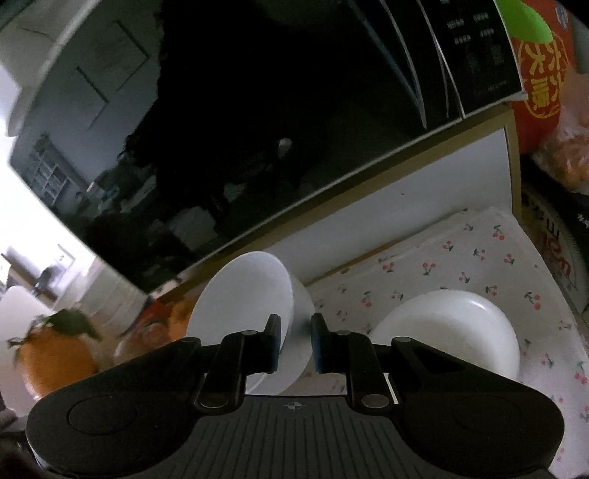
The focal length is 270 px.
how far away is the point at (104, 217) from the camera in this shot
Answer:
217 millimeters
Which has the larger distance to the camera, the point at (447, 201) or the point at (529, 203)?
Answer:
The point at (529, 203)
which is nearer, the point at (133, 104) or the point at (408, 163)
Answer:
The point at (133, 104)
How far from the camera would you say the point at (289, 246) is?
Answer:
305 millimeters
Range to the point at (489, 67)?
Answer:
134 millimeters
